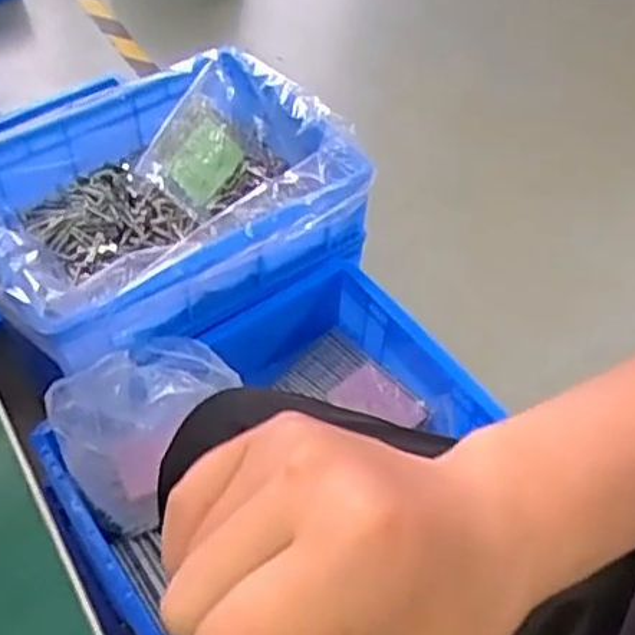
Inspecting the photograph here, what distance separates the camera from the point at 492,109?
1452 mm

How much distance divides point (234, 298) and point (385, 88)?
2.506 ft

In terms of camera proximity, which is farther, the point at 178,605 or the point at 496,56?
the point at 496,56

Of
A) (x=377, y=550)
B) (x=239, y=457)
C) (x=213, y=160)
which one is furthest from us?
(x=213, y=160)

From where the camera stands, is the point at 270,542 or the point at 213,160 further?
the point at 213,160

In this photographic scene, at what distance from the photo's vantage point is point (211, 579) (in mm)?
191

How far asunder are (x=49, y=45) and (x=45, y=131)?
24.57 inches

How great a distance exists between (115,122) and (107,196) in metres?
0.085

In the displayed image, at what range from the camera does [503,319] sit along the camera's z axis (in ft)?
5.144

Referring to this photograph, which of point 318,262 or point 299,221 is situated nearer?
point 299,221

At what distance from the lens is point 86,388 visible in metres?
0.690

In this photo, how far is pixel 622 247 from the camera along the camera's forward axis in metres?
1.513

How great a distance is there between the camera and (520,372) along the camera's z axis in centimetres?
161.7

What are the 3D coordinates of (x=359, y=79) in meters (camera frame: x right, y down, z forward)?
(0.079, -0.444, 1.566)

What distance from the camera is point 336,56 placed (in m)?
1.535

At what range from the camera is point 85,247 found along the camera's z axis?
93.3 cm

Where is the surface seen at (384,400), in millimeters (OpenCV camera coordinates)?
(74, 91, 939)

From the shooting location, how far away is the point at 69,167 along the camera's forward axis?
96.1cm

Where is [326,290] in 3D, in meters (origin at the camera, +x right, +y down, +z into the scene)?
(0.011, -0.031, 0.978)

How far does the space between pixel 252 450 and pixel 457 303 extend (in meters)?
1.388

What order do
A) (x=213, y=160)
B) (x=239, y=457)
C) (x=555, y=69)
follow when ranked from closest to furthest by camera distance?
1. (x=239, y=457)
2. (x=213, y=160)
3. (x=555, y=69)

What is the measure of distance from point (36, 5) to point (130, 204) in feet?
2.225

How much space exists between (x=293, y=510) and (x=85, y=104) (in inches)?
32.57
